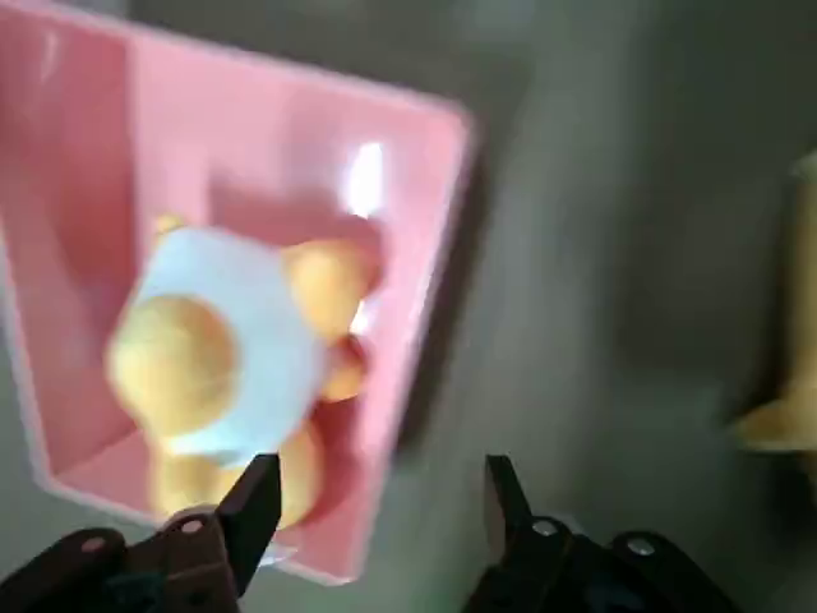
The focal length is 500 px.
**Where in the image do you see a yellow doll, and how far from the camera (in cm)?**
(222,365), 25.4 cm

